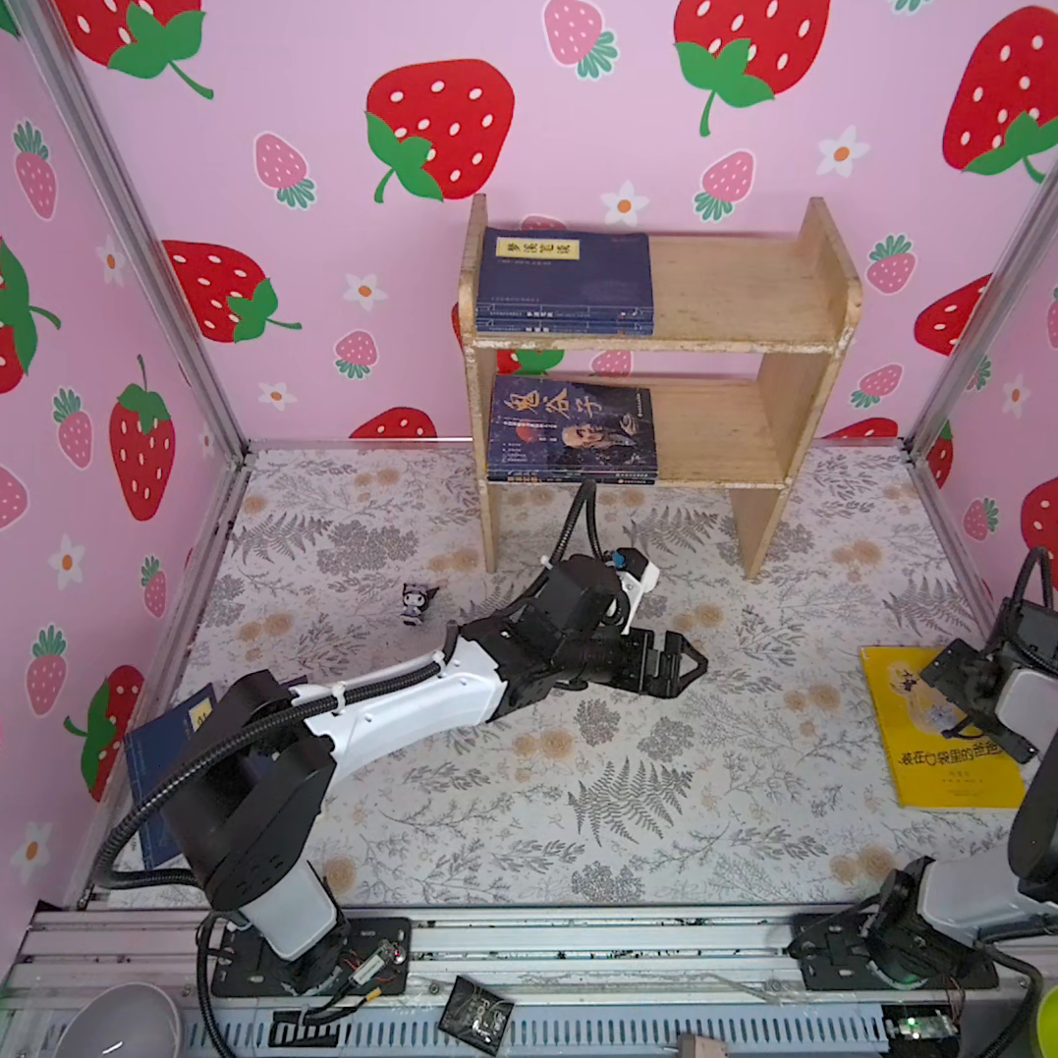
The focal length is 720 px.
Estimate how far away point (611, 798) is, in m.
0.86
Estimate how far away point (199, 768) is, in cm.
40.6
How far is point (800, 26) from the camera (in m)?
0.81
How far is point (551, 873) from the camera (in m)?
0.81
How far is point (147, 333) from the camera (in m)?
1.04
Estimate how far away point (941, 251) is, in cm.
101.9
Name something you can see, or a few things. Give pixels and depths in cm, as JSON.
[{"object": "aluminium base rail frame", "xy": [710, 979], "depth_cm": 74.5}]
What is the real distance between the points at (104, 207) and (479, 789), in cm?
87.0
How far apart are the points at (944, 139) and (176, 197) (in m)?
0.99
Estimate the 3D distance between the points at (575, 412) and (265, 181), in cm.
49.9
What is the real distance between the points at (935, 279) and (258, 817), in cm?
110.1
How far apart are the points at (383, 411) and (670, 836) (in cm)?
80.7
